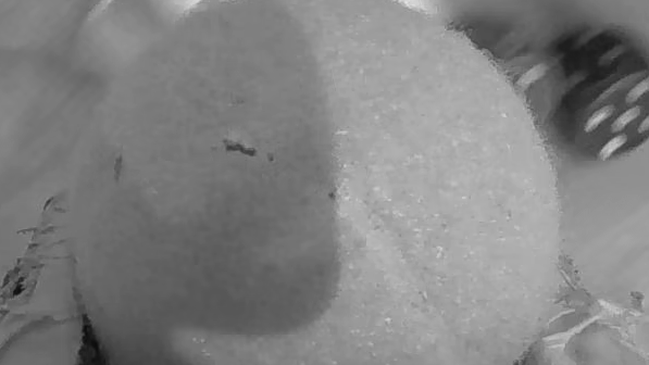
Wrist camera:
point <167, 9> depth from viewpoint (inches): 13
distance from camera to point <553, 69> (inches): 15
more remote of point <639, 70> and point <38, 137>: point <639, 70>
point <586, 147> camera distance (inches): 15
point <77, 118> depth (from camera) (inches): 13
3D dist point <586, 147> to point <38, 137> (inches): 11
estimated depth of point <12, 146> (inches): 13
